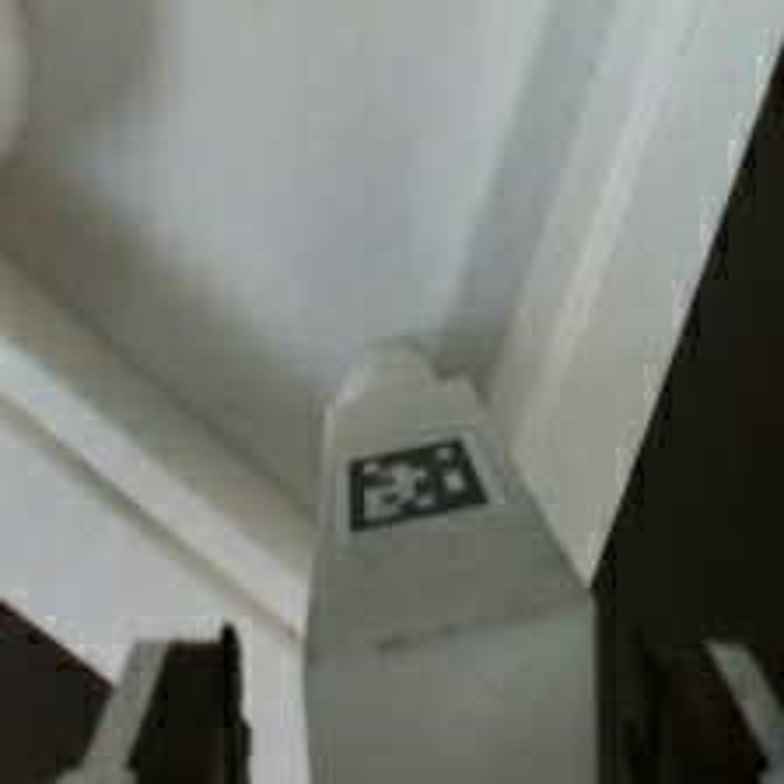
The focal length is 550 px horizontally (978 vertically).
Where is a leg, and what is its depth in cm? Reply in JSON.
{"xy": [428, 491], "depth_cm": 8.7}
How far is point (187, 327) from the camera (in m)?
0.14
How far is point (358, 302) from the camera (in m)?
0.15
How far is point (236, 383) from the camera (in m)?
0.14
